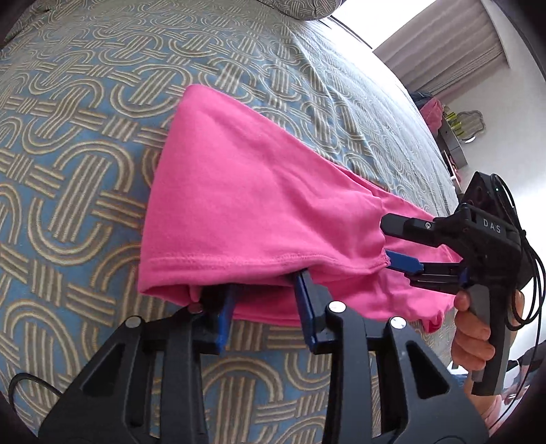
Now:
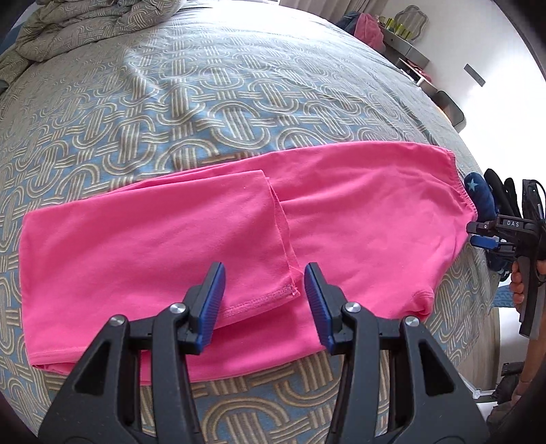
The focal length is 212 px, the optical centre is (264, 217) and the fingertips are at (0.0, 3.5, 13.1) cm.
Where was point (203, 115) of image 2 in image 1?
[367, 144]
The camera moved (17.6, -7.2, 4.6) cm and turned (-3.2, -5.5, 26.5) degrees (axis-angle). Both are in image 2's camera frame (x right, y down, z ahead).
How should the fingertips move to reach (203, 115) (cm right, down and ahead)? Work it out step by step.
Match in image 1: (367, 144)
Lens distortion: too large to triangulate
Estimated depth ≈ 21.2 cm
Right of the camera ≈ -6.8 cm
Down from the camera ≈ -11.5 cm
Offset = (right, down, depth) - fingertips = (-6.8, -11.5, 21.2) - (0.0, 3.5, 13.1) = (-6.8, -15.0, 8.1) cm
Would closing now pinch that exact spot? no
